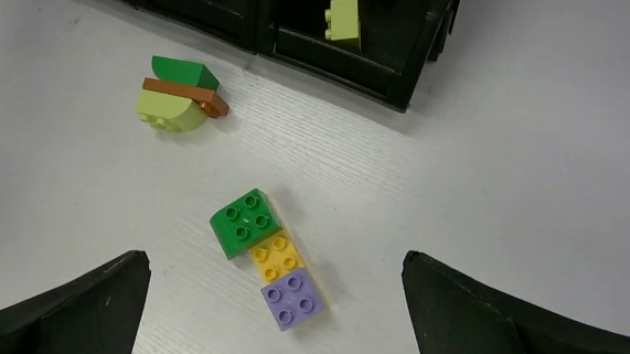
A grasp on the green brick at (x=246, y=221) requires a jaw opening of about 4 cm.
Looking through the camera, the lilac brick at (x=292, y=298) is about 29 cm away.
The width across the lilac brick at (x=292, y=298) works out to 3 cm.
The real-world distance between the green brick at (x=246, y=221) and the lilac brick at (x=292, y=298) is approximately 6 cm.
